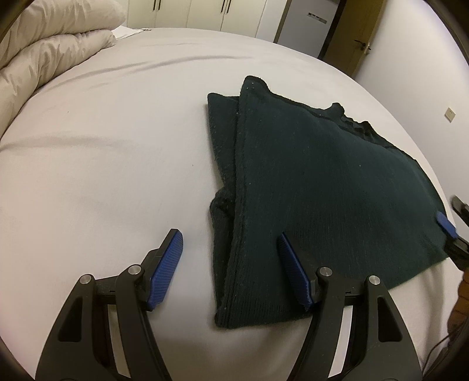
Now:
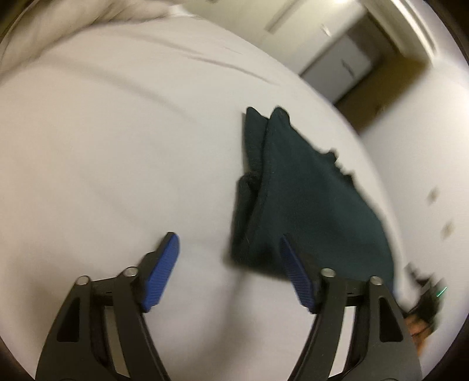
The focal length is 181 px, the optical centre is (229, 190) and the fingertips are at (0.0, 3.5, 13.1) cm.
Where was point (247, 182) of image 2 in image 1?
[219, 207]
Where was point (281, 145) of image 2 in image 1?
[260, 129]
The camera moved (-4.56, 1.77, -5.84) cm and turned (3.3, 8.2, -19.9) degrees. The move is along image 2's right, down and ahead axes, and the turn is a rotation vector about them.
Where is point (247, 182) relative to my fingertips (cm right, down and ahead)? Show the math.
In image 1: (219, 207)
Lens distortion: small
Without the rotation = (219, 207) rotated by (-3.3, -8.2, 19.9) degrees = (186, 209)
Parallax in x = 186 - 247 = -61 px
Pixels from centre = 186 - 229 = -43 px
Depth = (focal length * move right - pixels from centre * move ahead) / parallax = (181 * (-4.56) - (-43) * (-5.84)) / (-61) = (-825.36 - 251.12) / (-61) = -1076.48 / (-61) = 17.6 cm
Right of the camera = (x - centre x) * depth / focal length = (247 - 229) * 17.6 / 181 = 1.8 cm
Down from the camera = (y - centre y) * depth / focal length = (182 - 190) * 17.6 / 181 = -0.8 cm
Offset = (right, down, depth) - fingertips = (1.8, -0.8, 17.6) - (0.0, 3.5, 13.1) = (1.8, -4.3, 4.5) cm
Between the fingers? no
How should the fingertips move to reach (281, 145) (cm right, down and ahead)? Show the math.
In image 1: (260, 129)
Lens distortion: small
Without the rotation = (260, 129) rotated by (-3.3, -8.2, 19.9) degrees = (250, 151)
Parallax in x = 250 - 281 = -31 px
Pixels from centre = 250 - 229 = 21 px
Depth = (focal length * move right - pixels from centre * move ahead) / parallax = (181 * (-4.56) - 21 * (-5.84)) / (-31) = (-825.36 - (-122.64)) / (-31) = -702.72 / (-31) = 22.7 cm
Right of the camera: about 6.7 cm
Down from the camera: about -5.9 cm
Offset = (right, down, depth) - fingertips = (6.7, -5.9, 22.7) - (0.0, 3.5, 13.1) = (6.7, -9.4, 9.6) cm
Between the fingers? no
